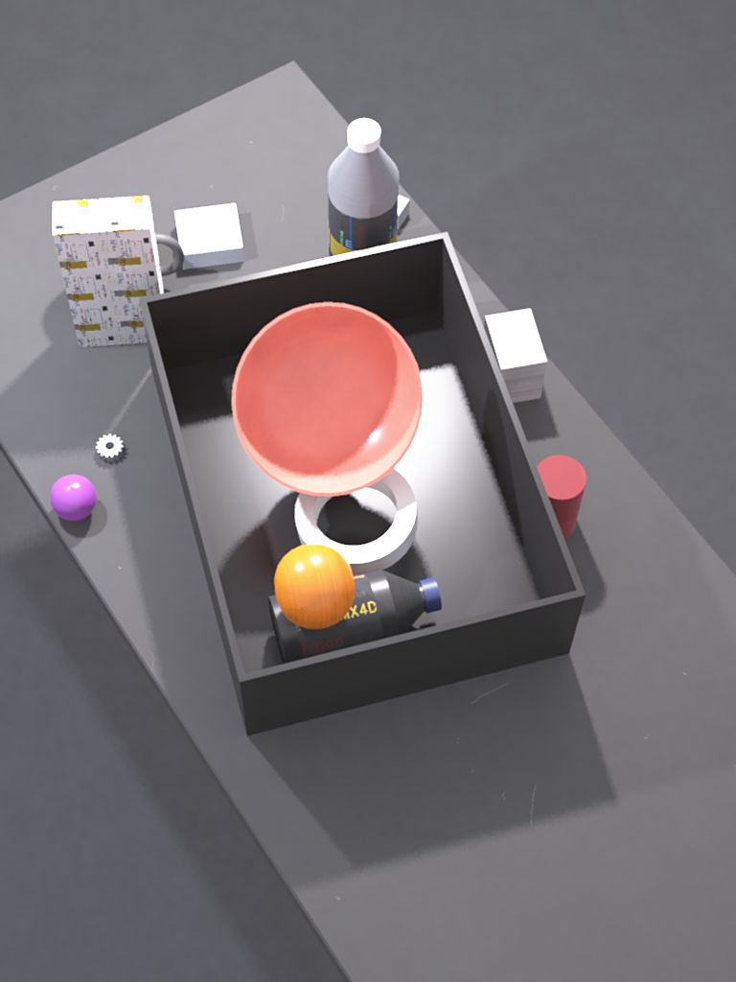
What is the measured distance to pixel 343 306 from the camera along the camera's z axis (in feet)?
4.883

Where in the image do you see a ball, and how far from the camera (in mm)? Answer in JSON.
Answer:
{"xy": [73, 498], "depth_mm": 1563}

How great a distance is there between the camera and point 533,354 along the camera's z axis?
161.8 centimetres

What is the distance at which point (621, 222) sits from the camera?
267.5 centimetres

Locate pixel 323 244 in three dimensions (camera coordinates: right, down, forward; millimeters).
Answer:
(-46, -257, 1762)

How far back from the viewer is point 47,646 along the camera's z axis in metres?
2.301

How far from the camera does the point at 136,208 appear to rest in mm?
1553

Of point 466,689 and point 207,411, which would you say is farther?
point 207,411

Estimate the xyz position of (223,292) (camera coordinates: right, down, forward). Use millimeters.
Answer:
(-136, -187, 1595)

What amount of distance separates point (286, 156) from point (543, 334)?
83.5 cm

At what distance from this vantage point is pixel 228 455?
163.1cm

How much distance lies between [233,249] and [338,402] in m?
0.262

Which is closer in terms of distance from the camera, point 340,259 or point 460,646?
point 460,646

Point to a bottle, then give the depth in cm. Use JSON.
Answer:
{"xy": [362, 193], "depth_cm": 159.7}

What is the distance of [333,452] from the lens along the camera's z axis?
1.555 metres

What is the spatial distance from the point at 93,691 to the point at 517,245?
0.964m

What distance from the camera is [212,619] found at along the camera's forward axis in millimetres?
1547

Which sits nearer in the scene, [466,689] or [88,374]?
[466,689]

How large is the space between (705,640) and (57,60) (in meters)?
1.752
